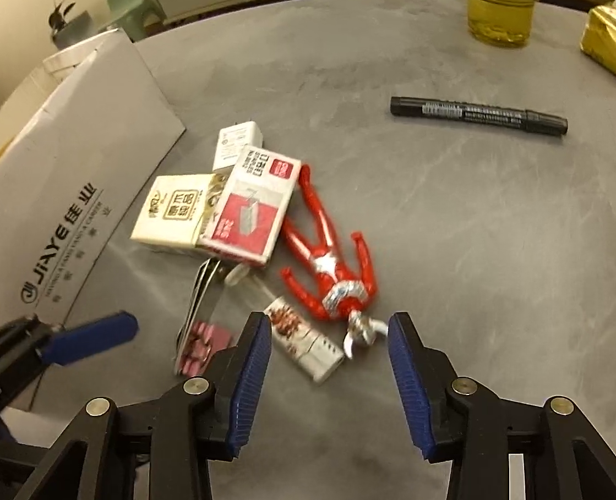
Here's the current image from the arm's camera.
Question: What's the spatial distance between pixel (244,369) and pixel (201,79) (meters)?
Answer: approx. 0.353 m

Question: Is pixel (495,197) in excess of 0.095 m from the lens?
Answer: yes

Question: What distance is pixel (244,369) from the camera at (meters)?
Answer: approx. 0.089 m

